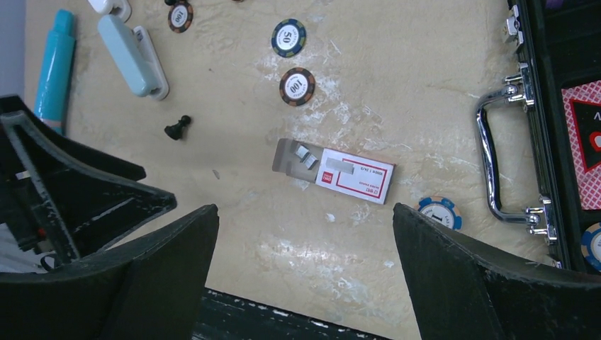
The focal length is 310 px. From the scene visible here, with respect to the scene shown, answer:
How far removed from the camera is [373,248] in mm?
293

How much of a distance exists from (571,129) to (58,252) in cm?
35.5

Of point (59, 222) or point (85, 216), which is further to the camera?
point (85, 216)

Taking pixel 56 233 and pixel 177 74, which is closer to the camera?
pixel 56 233

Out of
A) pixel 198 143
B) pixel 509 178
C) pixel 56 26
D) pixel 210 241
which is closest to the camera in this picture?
pixel 210 241

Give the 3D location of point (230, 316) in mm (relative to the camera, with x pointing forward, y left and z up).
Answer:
(359, 88, -166)

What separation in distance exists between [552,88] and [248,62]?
279 millimetres

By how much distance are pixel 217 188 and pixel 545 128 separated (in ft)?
1.039

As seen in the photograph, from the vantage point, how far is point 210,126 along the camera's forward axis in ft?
1.213

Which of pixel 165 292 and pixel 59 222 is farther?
pixel 59 222

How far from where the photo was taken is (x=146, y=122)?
0.414 m

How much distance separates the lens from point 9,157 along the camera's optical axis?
20.1cm

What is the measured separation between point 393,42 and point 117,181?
259 millimetres

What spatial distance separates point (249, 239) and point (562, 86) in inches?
12.21

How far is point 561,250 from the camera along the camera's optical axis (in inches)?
8.04

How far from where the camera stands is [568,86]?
21.1 centimetres

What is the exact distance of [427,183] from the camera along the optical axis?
0.272 m

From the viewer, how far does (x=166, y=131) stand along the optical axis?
0.372 meters

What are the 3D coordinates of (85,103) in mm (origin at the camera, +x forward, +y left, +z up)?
(468, 339, 110)

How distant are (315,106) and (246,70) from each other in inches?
3.80

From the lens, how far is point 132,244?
9.6cm

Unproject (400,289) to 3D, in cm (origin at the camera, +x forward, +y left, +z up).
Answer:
(28.4, -8.7, -10.7)

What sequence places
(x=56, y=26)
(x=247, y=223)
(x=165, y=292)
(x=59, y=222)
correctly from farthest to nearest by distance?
(x=56, y=26), (x=247, y=223), (x=59, y=222), (x=165, y=292)
